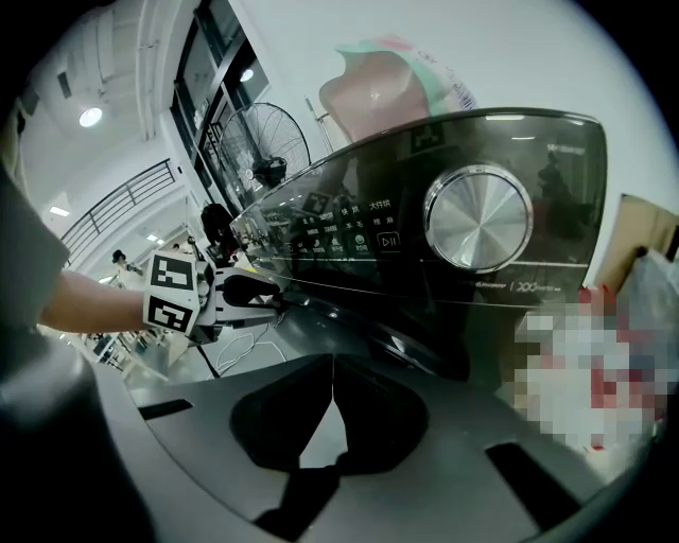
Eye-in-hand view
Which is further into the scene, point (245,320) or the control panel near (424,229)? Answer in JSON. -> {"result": "point (245,320)"}
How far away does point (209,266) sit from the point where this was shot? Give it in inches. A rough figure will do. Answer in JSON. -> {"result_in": 8}
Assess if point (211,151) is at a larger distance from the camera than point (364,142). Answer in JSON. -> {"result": true}
